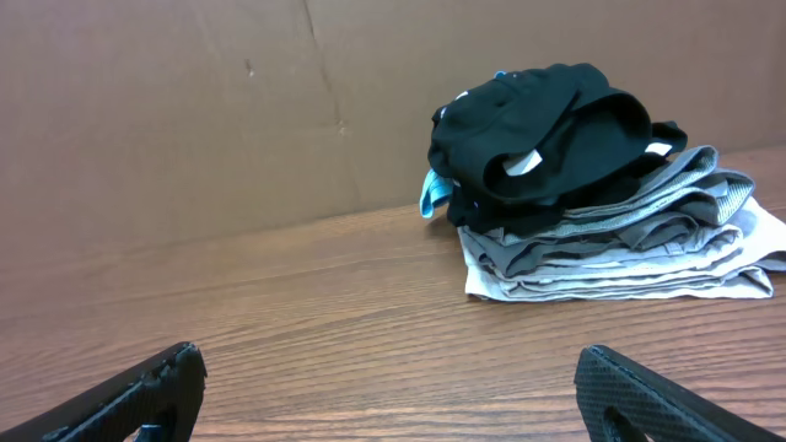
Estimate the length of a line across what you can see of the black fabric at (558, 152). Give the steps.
True span ≈ 14.4 cm
Edge pixels: (529, 70), (577, 205)
Span in the image = √((577 - 529)² + (205 - 70)²) = 143 px
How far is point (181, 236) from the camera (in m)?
0.688
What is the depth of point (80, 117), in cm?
59.1
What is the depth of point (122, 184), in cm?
64.3
